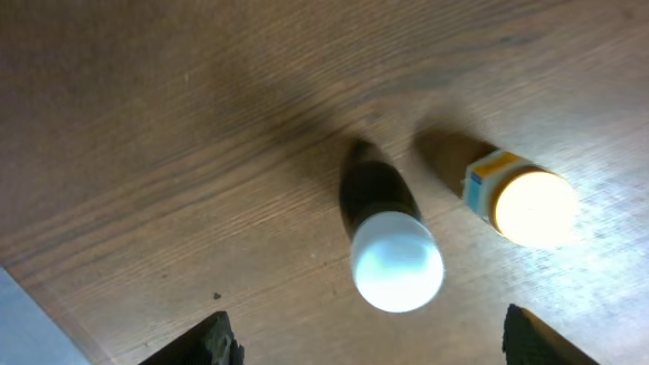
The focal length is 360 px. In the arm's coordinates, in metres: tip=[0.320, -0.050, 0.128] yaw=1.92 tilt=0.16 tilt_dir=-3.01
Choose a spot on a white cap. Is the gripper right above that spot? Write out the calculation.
White cap: at (398, 266)
Spot straight below the gripper: (351, 285)
Error right in the image ≈ 0.015 m
Error up in the image ≈ 0.007 m
Image right, in the arm's axes = (cos(yaw), sin(yaw)) = (cos(1.92), sin(1.92)) = (-0.342, 0.940)
Image up, in the arm's axes = (-sin(yaw), cos(yaw)) = (-0.940, -0.342)
Move = error right × image right + error up × image up = 0.015 × (-0.342, 0.940) + 0.007 × (-0.940, -0.342) = (-0.012, 0.012) m
New position = tip + move = (0.320, -0.050) + (-0.012, 0.012) = (0.308, -0.038) m
Distance to move = √((-0.012)² + 0.012²) = 0.017 m
Lined up (within 0.02 m)? 0.017 < 0.02, so yes
